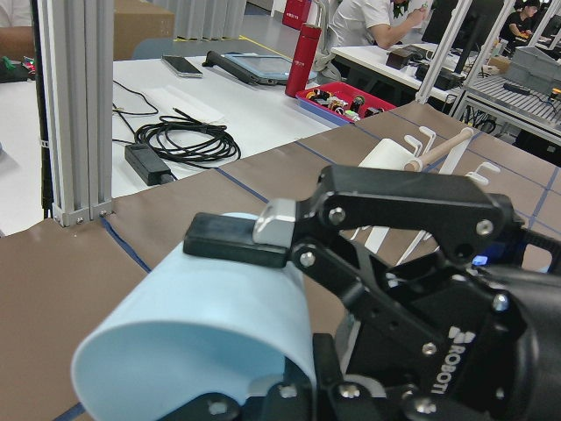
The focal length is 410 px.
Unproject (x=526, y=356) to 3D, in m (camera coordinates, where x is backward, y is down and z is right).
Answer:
(-0.139, 0.050, 0.084)

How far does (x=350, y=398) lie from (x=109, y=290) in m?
0.398

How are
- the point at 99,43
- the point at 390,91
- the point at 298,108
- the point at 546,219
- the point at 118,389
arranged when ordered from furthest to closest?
the point at 390,91, the point at 298,108, the point at 546,219, the point at 99,43, the point at 118,389

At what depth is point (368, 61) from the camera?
6.825 ft

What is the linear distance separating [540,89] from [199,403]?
249.7 cm

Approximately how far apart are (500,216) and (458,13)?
4.252ft

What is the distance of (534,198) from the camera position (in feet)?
3.157

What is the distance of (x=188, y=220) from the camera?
57.8 cm

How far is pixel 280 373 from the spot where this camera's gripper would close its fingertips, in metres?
0.019

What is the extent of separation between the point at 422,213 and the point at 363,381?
72 millimetres

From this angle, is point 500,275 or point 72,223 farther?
point 72,223

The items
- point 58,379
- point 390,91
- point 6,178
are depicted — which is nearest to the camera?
point 58,379

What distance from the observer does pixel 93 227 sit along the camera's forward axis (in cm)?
51.4

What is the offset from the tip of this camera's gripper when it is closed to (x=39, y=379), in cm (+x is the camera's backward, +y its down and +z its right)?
(-19.3, 8.8, -22.4)

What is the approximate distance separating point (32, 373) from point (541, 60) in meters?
2.479

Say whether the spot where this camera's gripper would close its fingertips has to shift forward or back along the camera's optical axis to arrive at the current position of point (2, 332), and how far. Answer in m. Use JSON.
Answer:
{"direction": "forward", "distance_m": 0.218}

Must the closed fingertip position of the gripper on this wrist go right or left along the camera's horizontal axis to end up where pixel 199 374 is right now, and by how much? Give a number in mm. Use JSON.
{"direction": "left", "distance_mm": 47}

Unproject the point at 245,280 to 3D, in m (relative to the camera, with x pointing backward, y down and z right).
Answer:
(-0.139, 0.023, -0.013)

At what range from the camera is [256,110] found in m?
1.175

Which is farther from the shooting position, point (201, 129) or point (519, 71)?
point (519, 71)

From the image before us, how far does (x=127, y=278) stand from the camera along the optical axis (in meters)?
0.467

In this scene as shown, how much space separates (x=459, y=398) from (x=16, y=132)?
2.905ft

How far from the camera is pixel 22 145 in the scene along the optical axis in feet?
2.479

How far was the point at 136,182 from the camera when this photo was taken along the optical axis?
0.750 metres

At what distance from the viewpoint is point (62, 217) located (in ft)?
1.605

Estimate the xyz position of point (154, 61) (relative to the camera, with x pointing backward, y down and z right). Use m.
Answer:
(-1.288, -0.477, -0.405)

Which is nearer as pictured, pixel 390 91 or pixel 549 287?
pixel 549 287
